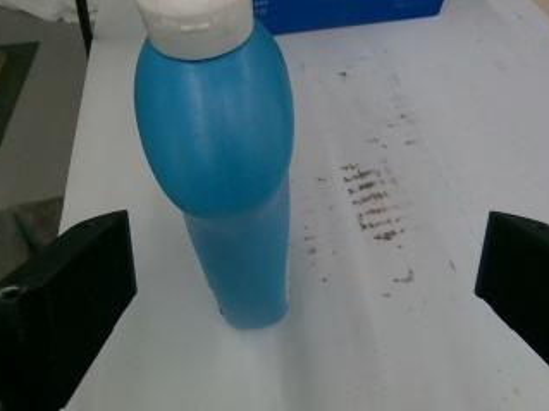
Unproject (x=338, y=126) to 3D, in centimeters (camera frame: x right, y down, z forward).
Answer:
(5.6, -7.0, 33.0)

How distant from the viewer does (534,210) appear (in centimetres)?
27.8

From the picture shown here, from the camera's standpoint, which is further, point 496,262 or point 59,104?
point 59,104

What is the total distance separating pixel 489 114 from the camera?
333 mm

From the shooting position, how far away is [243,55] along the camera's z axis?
0.104m

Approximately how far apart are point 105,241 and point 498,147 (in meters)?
0.326

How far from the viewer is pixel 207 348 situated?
23.1 cm

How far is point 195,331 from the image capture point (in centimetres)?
23.7

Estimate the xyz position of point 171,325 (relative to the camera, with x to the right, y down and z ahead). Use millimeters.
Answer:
(-66, 77, 239)

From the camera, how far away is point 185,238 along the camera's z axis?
0.275m

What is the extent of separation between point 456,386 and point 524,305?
0.162 meters

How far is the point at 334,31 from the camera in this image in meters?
0.409

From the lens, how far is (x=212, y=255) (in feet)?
0.499

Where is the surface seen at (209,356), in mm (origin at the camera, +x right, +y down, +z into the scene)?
(-40, 93, 228)

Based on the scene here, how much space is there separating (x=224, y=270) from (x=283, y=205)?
4.0cm

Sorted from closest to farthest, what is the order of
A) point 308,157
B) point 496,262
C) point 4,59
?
1. point 496,262
2. point 308,157
3. point 4,59

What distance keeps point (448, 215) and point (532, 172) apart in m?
0.085

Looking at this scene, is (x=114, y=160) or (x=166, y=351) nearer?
(x=166, y=351)

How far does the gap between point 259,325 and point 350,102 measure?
0.220m

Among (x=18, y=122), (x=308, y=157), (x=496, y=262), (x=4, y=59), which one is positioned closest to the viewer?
(x=496, y=262)

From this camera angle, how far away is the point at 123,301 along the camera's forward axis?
0.286ft

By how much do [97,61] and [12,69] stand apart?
1.391m
